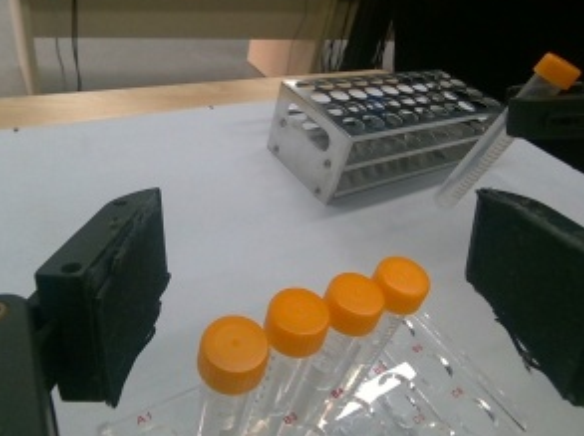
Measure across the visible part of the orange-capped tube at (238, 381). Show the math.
Physical size ≈ 1.6 cm
Endpoints: (203, 380), (259, 382)
Size in the image = √((259 − 203)² + (382 − 380)²) = 56 px
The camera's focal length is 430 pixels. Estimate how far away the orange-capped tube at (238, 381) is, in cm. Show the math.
Depth = focal length × physical size ÷ size in the image = 430 × 1.6 ÷ 56 = 12.3 cm
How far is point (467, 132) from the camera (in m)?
0.456
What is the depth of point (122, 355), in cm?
7.5
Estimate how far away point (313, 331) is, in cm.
13.6
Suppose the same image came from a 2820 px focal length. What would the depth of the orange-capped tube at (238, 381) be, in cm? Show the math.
Depth = focal length × physical size ÷ size in the image = 2820 × 1.6 ÷ 56 = 80.6 cm
